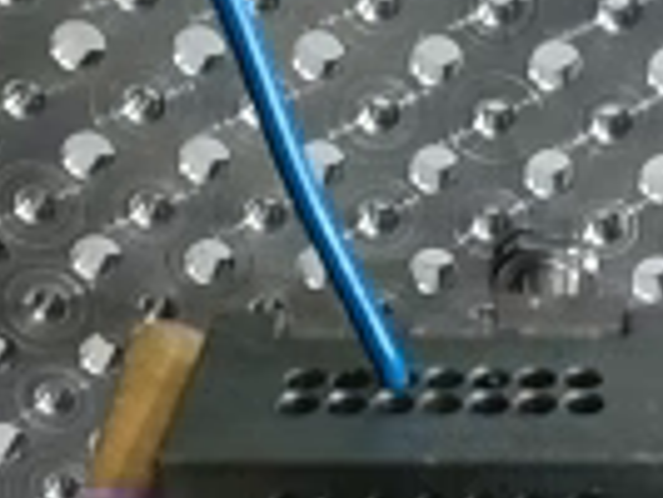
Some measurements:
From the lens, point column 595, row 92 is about 24.8cm away.
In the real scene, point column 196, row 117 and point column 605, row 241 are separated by 7.4cm, point to point.
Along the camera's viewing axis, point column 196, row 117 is 25.9cm out.
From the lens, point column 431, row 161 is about 25.7cm away.
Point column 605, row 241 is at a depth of 26.1cm.
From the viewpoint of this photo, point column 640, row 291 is 26.5cm away.
